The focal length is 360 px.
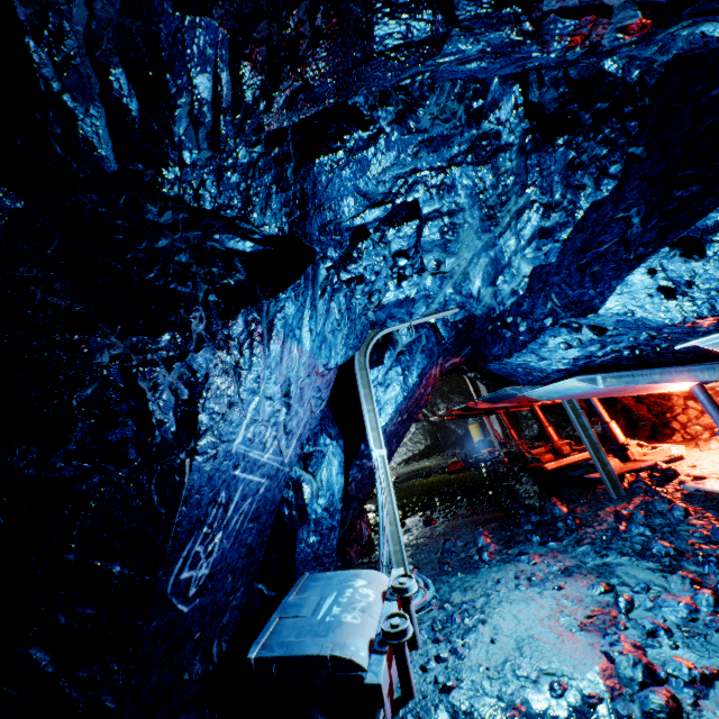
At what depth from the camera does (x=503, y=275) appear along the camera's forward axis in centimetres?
449

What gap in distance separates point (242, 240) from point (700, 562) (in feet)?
18.4

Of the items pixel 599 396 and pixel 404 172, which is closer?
pixel 404 172

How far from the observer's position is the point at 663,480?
19.4 ft

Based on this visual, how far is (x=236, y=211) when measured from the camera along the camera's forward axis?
2912 mm

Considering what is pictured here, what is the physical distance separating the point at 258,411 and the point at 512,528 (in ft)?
17.3

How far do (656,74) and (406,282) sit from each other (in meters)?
2.68

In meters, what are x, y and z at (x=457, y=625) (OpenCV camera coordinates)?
(1.07, 2.88, 3.90)

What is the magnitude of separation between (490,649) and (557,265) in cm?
390

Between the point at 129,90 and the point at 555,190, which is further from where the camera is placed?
the point at 555,190

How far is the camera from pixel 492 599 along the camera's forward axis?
4.22 metres

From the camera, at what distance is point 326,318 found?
4055 mm

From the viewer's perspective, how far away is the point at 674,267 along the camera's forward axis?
8.89 feet

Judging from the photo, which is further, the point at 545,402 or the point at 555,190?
the point at 545,402

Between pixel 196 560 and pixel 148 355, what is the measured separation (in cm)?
191

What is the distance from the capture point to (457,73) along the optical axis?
1.72m

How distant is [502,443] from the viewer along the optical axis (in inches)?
575

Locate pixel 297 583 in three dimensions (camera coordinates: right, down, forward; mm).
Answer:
(-718, 2581, 4141)

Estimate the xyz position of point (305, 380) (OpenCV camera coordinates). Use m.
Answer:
(-0.62, 0.24, 4.10)

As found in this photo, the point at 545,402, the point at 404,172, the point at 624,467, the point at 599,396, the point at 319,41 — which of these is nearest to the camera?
the point at 319,41

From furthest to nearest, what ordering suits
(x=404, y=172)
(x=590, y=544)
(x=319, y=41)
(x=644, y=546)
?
(x=590, y=544), (x=644, y=546), (x=404, y=172), (x=319, y=41)

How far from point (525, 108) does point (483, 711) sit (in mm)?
4924

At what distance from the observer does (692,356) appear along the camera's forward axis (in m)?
4.39
